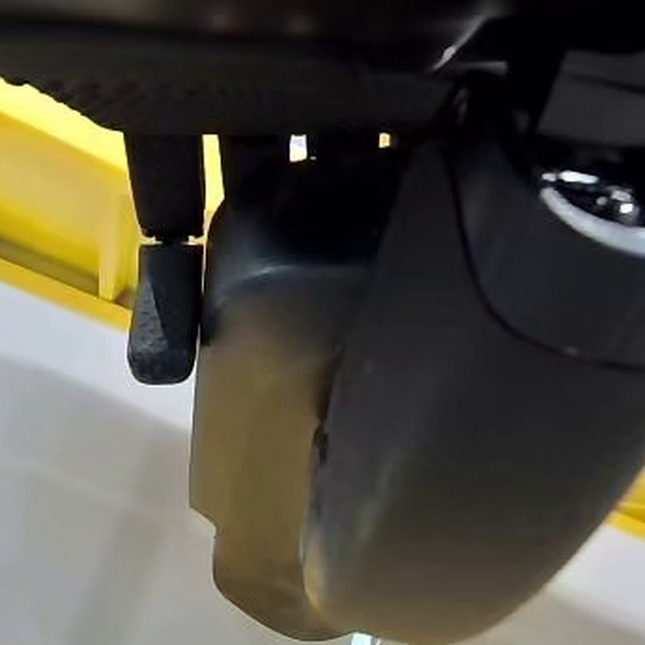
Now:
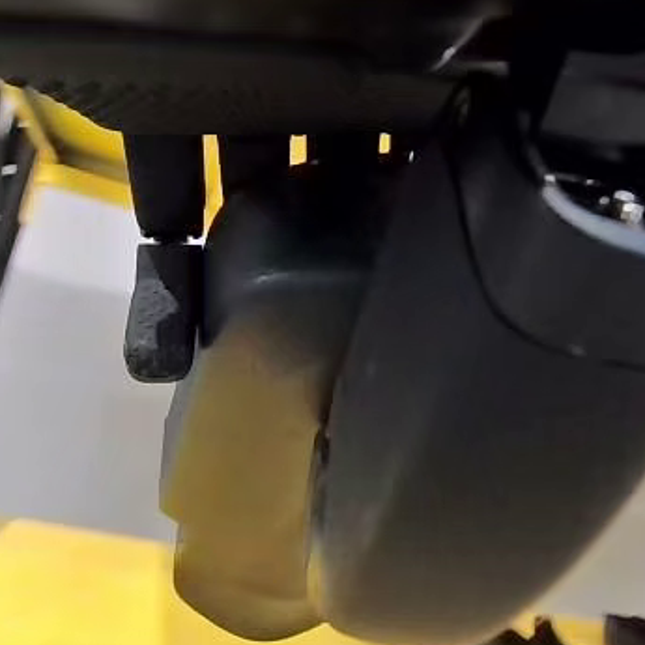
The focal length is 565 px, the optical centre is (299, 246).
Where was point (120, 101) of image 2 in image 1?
on the gripper
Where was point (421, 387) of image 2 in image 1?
on the gripper
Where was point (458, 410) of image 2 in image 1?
on the gripper
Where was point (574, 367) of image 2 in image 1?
on the gripper
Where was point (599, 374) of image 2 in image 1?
on the gripper
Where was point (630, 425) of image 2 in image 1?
on the gripper
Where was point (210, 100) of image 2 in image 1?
on the gripper
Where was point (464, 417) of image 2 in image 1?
on the gripper
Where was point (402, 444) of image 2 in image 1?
on the gripper
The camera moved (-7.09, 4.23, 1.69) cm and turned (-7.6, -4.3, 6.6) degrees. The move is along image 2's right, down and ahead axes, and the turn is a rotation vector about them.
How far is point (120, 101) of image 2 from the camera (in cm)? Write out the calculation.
In image 1: it moves with the camera, so can't triangulate
Depth: about 8.1 cm
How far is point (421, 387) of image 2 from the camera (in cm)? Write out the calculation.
In image 1: it moves with the camera, so can't triangulate
Depth: about 7.3 cm
